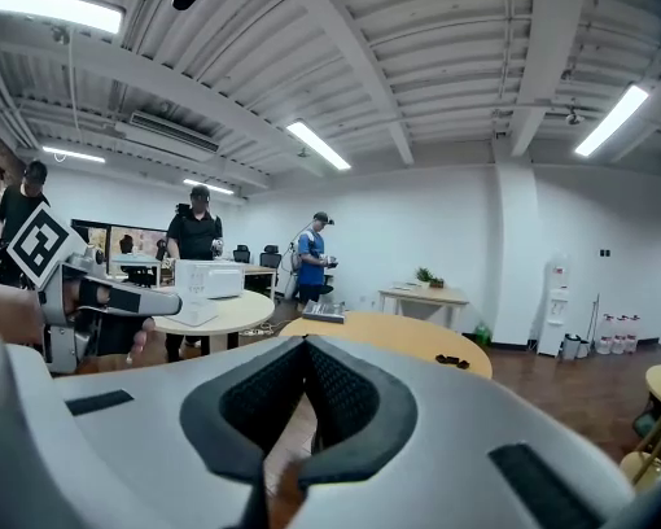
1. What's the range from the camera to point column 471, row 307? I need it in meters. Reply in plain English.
Depth: 2.64 metres.
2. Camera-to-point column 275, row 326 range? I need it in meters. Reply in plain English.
Approximately 2.77 metres.
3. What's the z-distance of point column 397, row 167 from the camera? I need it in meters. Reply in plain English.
I'd say 3.02 metres.
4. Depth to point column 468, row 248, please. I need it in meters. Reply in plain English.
Looks like 2.64 metres.
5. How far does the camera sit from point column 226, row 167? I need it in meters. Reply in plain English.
3.49 metres or so.
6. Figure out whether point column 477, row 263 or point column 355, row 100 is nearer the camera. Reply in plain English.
It's point column 355, row 100.
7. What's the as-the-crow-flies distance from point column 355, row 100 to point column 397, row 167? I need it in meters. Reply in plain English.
The distance is about 1.43 metres.
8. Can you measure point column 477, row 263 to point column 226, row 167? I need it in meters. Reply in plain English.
That's roughly 4.93 metres.
